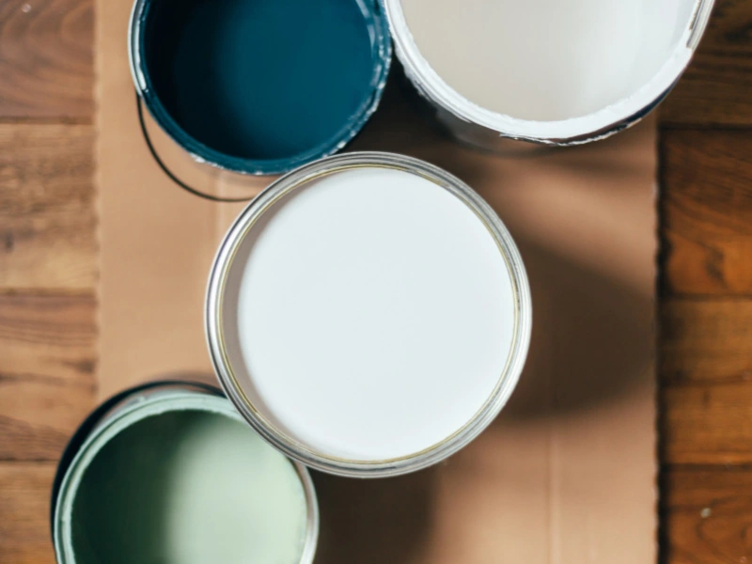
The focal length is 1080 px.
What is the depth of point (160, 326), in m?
0.641
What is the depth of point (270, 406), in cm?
56.5
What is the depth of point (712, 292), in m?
0.720
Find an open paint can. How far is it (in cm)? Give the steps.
Position in the image: (369, 314)
Opposite edges: (214, 263), (522, 365)
Apparent span = sqrt((522 - 214)^2 + (365 - 263)^2) = 324 px
True span ≈ 16.9 cm
Distance = focal length * true span / apparent span = 1080 * 16.9 / 324 = 56.3 cm
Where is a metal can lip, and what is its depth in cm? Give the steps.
Position in the image: (287, 440)
Opposite edges: (219, 248), (515, 383)
Apparent span = sqrt((515 - 219)^2 + (383 - 248)^2) = 325 px
True span ≈ 16.7 cm
Distance = focal length * true span / apparent span = 1080 * 16.7 / 325 = 55.5 cm
